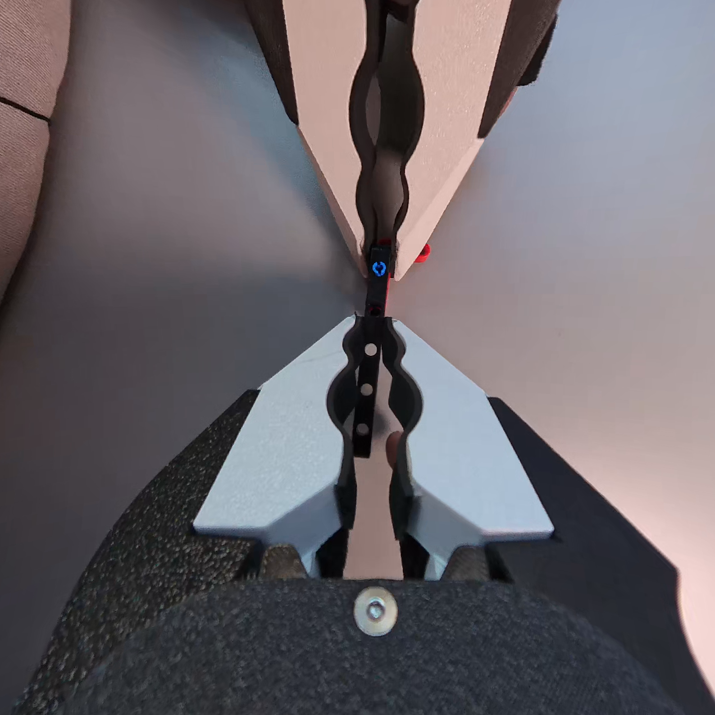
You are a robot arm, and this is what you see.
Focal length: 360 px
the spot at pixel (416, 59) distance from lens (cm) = 10.5
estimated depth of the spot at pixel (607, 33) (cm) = 16.7
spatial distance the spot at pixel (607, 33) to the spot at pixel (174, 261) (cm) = 23.4
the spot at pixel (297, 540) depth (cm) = 6.8
